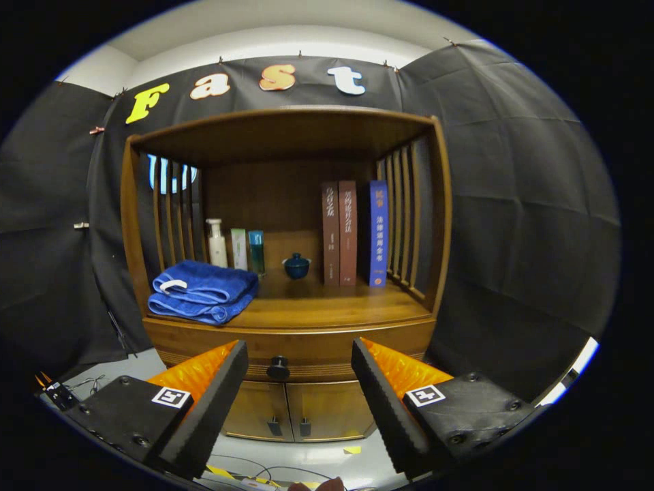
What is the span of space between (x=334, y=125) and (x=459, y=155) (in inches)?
29.29

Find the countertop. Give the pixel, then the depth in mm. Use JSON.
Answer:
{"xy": [330, 307], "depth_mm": 396}

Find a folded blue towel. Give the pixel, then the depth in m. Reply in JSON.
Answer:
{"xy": [204, 291], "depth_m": 0.341}

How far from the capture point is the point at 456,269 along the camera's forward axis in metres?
0.837

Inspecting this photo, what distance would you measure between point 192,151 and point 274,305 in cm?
42.3

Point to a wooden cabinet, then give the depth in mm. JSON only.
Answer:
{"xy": [283, 327], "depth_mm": 321}

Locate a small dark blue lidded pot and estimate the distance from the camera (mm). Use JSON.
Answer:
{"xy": [296, 266], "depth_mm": 543}

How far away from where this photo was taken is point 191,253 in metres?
0.512

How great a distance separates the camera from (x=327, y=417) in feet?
1.187

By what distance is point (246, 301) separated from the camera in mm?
396

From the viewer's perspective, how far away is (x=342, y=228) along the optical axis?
498 mm

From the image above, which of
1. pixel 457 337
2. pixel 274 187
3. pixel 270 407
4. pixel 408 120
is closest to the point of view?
pixel 408 120

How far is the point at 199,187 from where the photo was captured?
0.565 m

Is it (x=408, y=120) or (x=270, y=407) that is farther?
(x=270, y=407)

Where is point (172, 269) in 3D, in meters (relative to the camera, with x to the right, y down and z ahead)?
(-0.304, 0.052, 0.362)

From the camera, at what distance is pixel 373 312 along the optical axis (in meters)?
0.371

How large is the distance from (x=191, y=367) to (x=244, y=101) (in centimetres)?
132.2

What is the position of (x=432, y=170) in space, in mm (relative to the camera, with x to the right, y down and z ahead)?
(183, -148, 332)

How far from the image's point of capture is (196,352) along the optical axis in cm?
30.4

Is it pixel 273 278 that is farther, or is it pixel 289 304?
pixel 273 278

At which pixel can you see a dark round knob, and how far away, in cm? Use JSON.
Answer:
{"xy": [278, 368], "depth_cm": 27.7}

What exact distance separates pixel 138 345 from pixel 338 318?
4.486 ft
